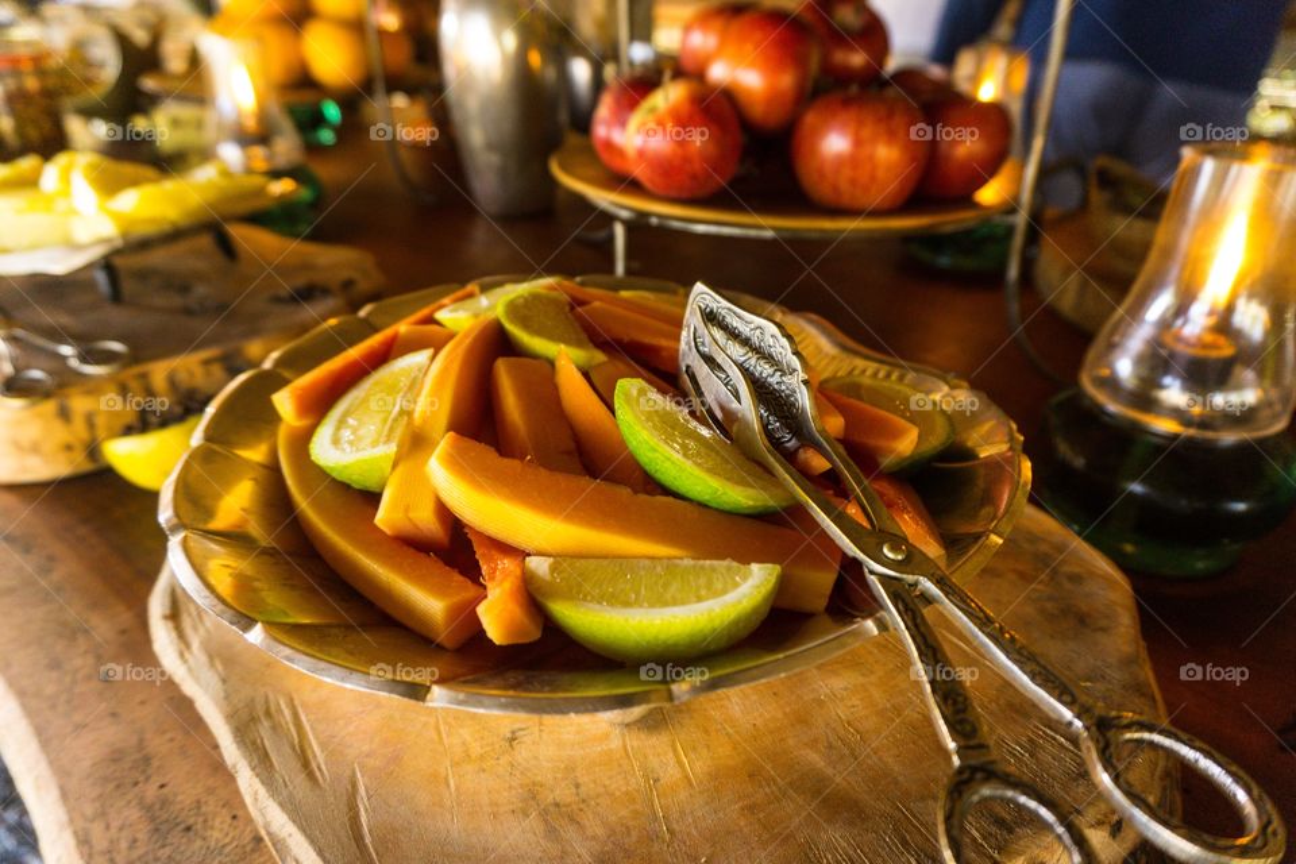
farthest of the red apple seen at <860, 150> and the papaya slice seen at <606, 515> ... The red apple.
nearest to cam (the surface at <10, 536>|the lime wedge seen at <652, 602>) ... The lime wedge seen at <652, 602>.
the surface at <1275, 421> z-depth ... 414mm.
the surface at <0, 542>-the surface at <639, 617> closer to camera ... The surface at <639, 617>.
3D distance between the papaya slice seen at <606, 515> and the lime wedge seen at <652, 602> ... 36mm.
